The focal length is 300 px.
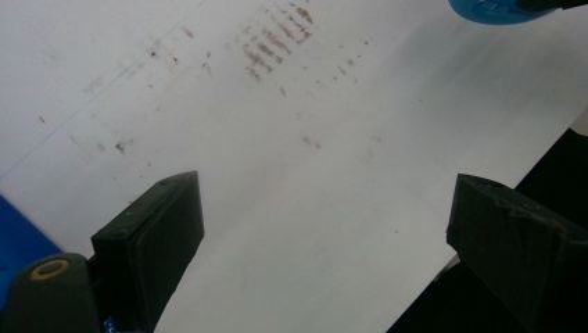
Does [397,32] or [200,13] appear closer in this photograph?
[200,13]

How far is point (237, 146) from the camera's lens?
0.239 meters

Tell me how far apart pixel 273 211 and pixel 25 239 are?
0.173 m

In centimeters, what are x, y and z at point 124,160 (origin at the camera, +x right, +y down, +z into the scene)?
(-12.9, -0.5, 22.7)

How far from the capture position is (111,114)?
0.227 metres

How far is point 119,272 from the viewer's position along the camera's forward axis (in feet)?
0.204

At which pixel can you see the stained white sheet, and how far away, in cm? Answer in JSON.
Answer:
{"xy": [278, 139], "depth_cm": 24.4}

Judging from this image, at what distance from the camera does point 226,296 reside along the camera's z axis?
0.772 feet

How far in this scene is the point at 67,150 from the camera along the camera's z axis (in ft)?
0.729

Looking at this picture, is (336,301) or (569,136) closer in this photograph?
(336,301)

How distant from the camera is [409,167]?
10.21 inches

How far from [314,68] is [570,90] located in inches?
9.82

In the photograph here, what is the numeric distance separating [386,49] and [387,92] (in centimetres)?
3.7

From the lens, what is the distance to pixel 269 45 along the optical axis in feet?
0.802

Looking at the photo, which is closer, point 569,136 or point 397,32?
point 397,32

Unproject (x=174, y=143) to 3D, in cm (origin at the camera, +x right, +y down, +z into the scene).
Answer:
(-9.3, -1.8, 23.3)

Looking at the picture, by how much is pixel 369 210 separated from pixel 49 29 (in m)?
0.284

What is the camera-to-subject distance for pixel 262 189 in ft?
0.791
